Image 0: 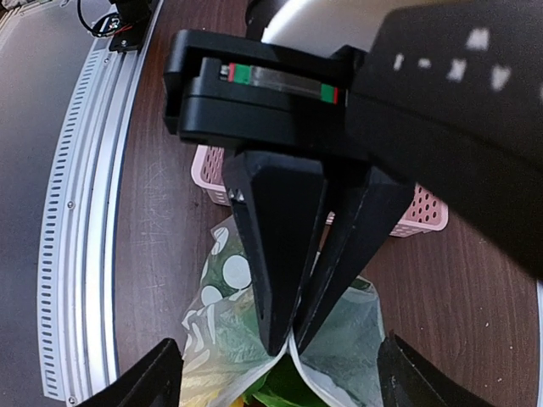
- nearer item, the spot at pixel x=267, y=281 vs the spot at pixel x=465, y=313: The spot at pixel x=267, y=281.
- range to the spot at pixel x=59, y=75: 40.8 centimetres.
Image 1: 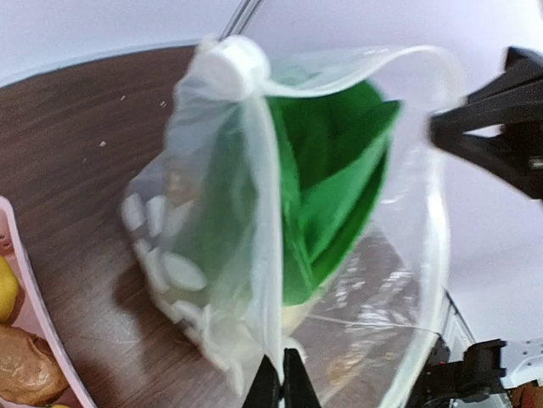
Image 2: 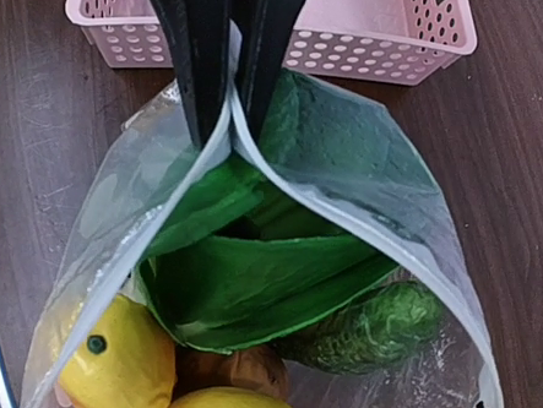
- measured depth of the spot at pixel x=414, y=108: 35.0 centimetres.
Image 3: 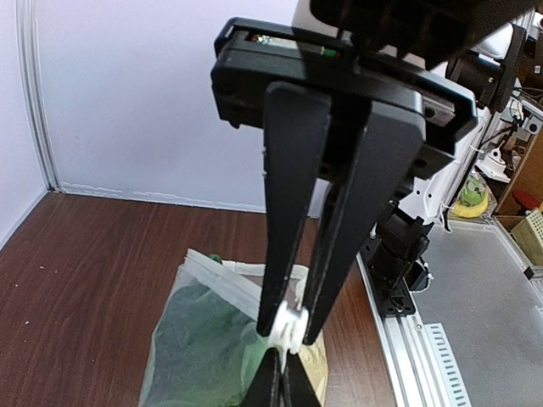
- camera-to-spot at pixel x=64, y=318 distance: 31.8 centimetres.
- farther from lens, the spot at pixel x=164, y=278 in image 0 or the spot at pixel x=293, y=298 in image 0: The spot at pixel x=164, y=278 in image 0.
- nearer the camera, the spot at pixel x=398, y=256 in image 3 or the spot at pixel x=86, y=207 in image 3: The spot at pixel x=398, y=256 in image 3.
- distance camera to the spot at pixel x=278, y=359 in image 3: 8.2 centimetres.
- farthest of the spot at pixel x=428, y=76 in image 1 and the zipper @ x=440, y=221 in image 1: The zipper @ x=440, y=221 in image 1.
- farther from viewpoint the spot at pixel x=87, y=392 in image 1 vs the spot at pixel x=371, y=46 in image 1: The spot at pixel x=371, y=46 in image 1.
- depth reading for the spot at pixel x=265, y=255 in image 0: 7.7 centimetres.
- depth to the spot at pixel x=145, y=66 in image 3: 45.5 centimetres.
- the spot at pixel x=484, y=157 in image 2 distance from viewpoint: 35.5 centimetres.
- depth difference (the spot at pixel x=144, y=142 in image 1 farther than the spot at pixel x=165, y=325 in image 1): 7.4 centimetres.
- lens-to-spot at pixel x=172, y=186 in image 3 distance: 61.7 centimetres.
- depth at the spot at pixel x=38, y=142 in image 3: 48.6 centimetres.
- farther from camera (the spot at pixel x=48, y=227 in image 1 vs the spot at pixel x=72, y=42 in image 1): The spot at pixel x=72, y=42 in image 1.
